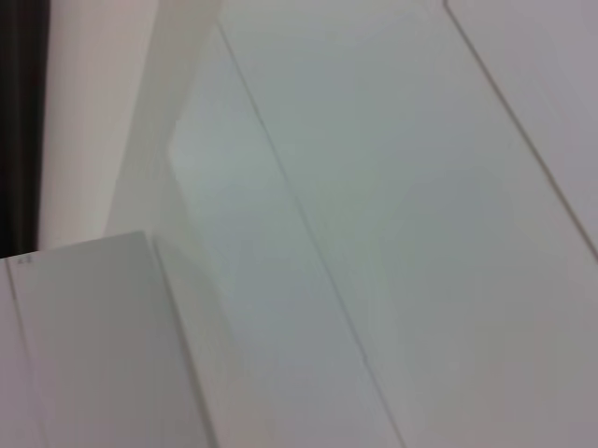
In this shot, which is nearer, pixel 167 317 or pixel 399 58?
pixel 399 58

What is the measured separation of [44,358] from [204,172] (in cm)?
75.4

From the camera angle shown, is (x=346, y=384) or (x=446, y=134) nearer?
(x=446, y=134)

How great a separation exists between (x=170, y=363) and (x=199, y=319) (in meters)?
0.330

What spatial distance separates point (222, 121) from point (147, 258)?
763 millimetres

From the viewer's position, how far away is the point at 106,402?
1442 mm

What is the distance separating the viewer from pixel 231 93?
0.866m

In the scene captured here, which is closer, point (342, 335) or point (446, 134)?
point (446, 134)

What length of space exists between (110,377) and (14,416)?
23.1 cm

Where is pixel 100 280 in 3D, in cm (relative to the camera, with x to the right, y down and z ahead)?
(-54.7, 14.6, 151.8)

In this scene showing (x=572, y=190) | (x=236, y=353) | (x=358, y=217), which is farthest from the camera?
(x=236, y=353)

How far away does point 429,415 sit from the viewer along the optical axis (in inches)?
24.75

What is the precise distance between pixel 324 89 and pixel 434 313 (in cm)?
28.6

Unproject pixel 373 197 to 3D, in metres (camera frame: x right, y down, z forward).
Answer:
(0.076, -0.032, 0.633)

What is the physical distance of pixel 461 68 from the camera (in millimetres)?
501

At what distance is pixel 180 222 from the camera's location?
118.7cm

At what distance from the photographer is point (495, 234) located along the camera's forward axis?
506 millimetres

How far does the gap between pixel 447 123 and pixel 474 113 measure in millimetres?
32

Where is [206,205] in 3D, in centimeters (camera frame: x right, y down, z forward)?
(-18.5, -3.7, 105.3)

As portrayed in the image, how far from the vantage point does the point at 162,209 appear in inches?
49.91

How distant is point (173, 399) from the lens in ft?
4.858

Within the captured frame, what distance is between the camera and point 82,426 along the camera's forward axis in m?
1.414

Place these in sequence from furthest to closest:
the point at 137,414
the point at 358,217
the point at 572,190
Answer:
the point at 137,414, the point at 358,217, the point at 572,190
